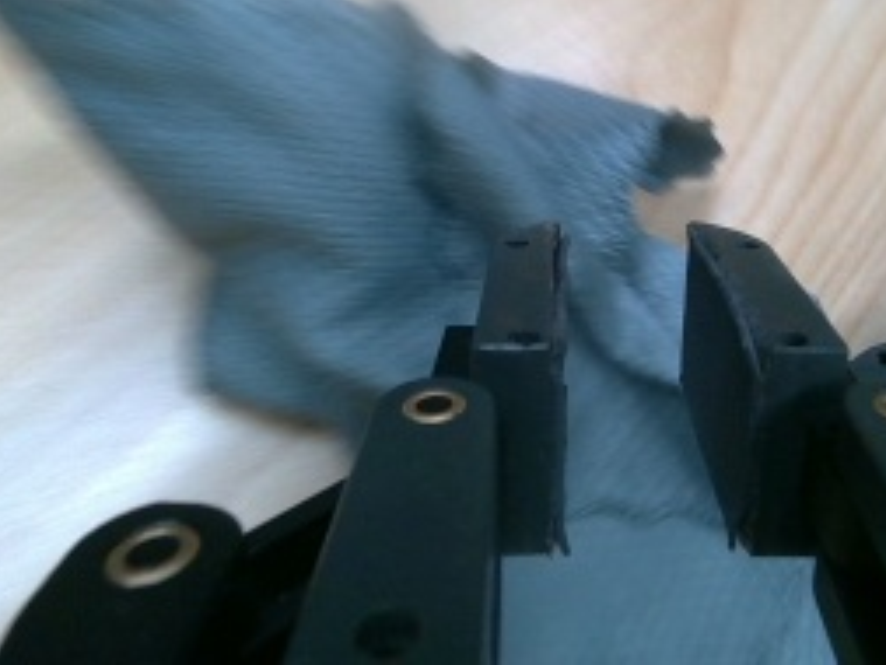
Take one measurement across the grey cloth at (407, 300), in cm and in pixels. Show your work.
Actual size ≈ 9.0 cm
Edges: (298, 420), (596, 95)
Size in pixels = √((596 - 298)² + (420 - 95)²) = 441 px
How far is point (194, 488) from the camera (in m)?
0.137
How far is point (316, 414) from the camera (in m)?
0.140
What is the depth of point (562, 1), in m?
0.203
